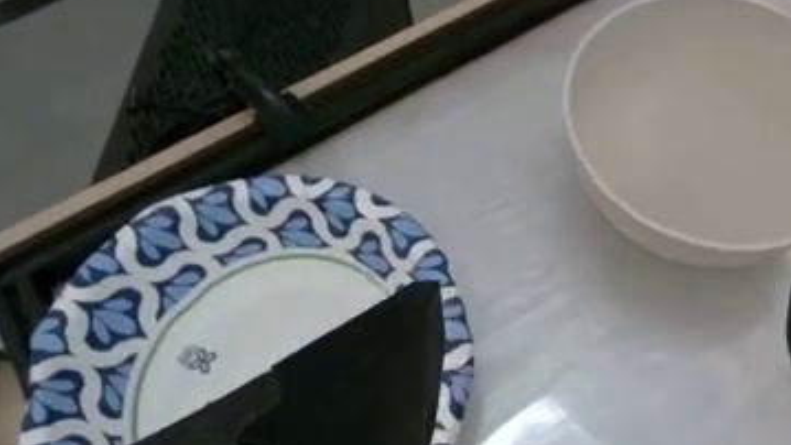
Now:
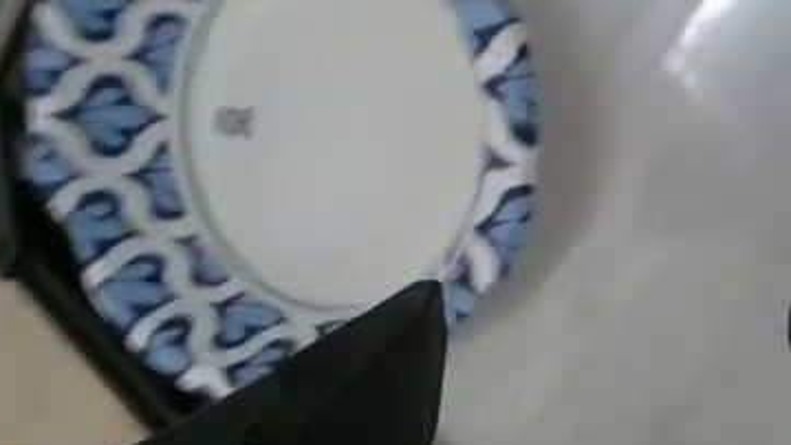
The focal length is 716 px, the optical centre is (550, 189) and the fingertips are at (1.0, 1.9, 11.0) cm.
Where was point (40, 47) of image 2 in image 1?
[105, 253]
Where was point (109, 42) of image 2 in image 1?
[150, 269]
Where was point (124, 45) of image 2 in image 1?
[158, 274]
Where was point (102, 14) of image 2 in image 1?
[160, 249]
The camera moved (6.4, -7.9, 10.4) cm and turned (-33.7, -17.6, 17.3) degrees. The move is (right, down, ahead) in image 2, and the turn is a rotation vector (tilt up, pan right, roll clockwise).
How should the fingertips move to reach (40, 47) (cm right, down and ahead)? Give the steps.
Match in image 1: (105, 253)
Lens distortion: small
Without the rotation = (105, 253) rotated by (33.7, 17.6, -17.3) degrees = (322, -76)
Disparity in x = 322 - 40 = 282 px
Pixels from centre = 322 - 550 = -228 px
Depth = (focal length · move right - pixels from centre · move ahead) / disparity = (716 · 6.4 - (-228) · 10.4) / 282 = (4582.4 - (-2371.2)) / 282 = 6953.6 / 282 = 24.7 cm
Right of the camera ≈ -17.9 cm
Down from the camera ≈ -4.9 cm
Offset = (right, down, depth) - fingertips = (-17.9, -4.9, 24.7) - (1.0, 1.9, 11.0) = (-18.9, -6.8, 13.7) cm
Is that point where the fingertips would close? no
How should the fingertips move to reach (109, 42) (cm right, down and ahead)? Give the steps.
Match in image 1: (150, 269)
Lens distortion: small
Without the rotation = (150, 269) rotated by (33.7, 17.6, -17.3) degrees = (364, -76)
Disparity in x = 364 - 109 = 255 px
Pixels from centre = 364 - 550 = -186 px
Depth = (focal length · move right - pixels from centre · move ahead) / disparity = (716 · 6.4 - (-186) · 10.4) / 255 = (4582.4 - (-1934.4)) / 255 = 6516.8 / 255 = 25.6 cm
Right of the camera ≈ -16.0 cm
Down from the camera ≈ -5.3 cm
Offset = (right, down, depth) - fingertips = (-16.0, -5.3, 25.6) - (1.0, 1.9, 11.0) = (-17.0, -7.2, 14.6) cm
Is that point where the fingertips would close? no
